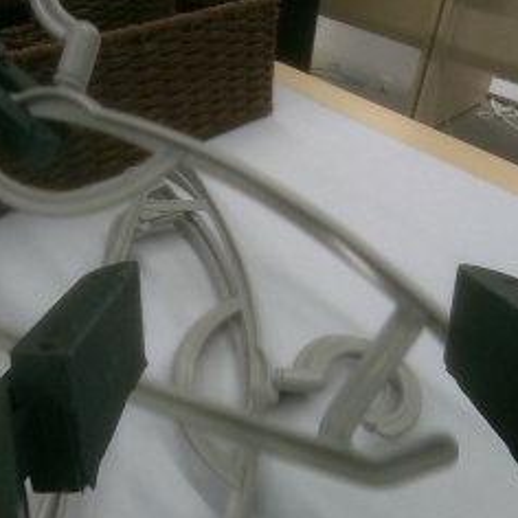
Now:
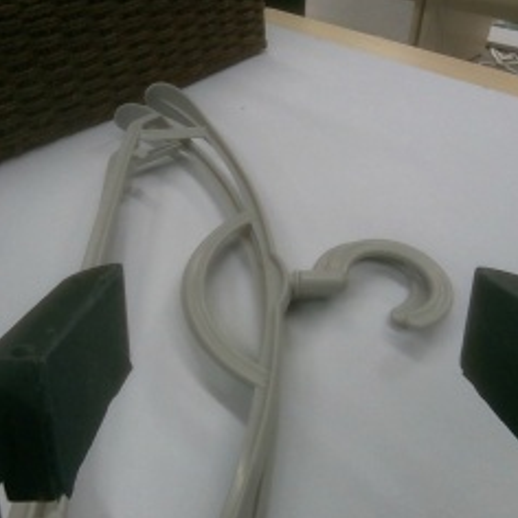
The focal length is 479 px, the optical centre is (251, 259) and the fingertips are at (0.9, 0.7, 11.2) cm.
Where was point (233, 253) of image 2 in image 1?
[223, 334]
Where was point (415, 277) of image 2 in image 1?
[390, 379]
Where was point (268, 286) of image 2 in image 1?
[252, 378]
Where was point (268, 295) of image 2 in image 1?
[251, 386]
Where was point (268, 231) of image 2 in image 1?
[257, 321]
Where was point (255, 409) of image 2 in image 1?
[231, 507]
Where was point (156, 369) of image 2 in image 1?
[140, 452]
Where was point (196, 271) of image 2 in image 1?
[188, 352]
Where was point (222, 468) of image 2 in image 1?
out of view
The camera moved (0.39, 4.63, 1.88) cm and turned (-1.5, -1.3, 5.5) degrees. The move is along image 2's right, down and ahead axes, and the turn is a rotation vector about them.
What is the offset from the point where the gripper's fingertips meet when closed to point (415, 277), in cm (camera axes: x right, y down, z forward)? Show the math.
Match in image 1: (390, 379)
Lens distortion: small
Corrected for the turn = (390, 379) rotated by (1.5, 1.3, -5.5) degrees = (411, 352)
Disparity in y = 352 - 277 = 75 px
Pixels from centre = 352 - 259 = 93 px
Depth = (focal length × move down - pixels from centre × move ahead) / disparity = (479 × 4.63 - 93 × 1.88) / 75 = (2217.77 - 174.84) / 75 = 2042.93 / 75 = 27.2 cm
Right of the camera = (x - centre x) × depth / focal length = (415 - 251) × 27.2 / 479 = 9.3 cm
Down from the camera = (y - centre y) × depth / focal length = (277 - 259) × 27.2 / 479 = 1.0 cm
Offset = (right, down, depth) - fingertips = (9.3, 1.0, 27.2) - (0.9, 0.7, 11.2) = (8.4, 0.3, 16.0) cm
Between the fingers? no
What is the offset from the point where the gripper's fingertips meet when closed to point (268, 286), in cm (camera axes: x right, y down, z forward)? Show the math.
Match in image 1: (252, 378)
Lens distortion: small
Corrected for the turn = (252, 378) rotated by (1.5, 1.3, -5.5) degrees = (274, 364)
Disparity in y = 364 - 286 = 78 px
Pixels from centre = 364 - 259 = 105 px
Depth = (focal length × move down - pixels from centre × move ahead) / disparity = (479 × 4.63 - 105 × 1.88) / 78 = (2217.77 - 197.4) / 78 = 2020.37 / 78 = 25.9 cm
Right of the camera = (x - centre x) × depth / focal length = (268 - 251) × 25.9 / 479 = 0.9 cm
Down from the camera = (y - centre y) × depth / focal length = (286 - 259) × 25.9 / 479 = 1.5 cm
Offset = (right, down, depth) - fingertips = (0.9, 1.5, 25.9) - (0.9, 0.7, 11.2) = (0.0, 0.8, 14.7) cm
Between the fingers? no
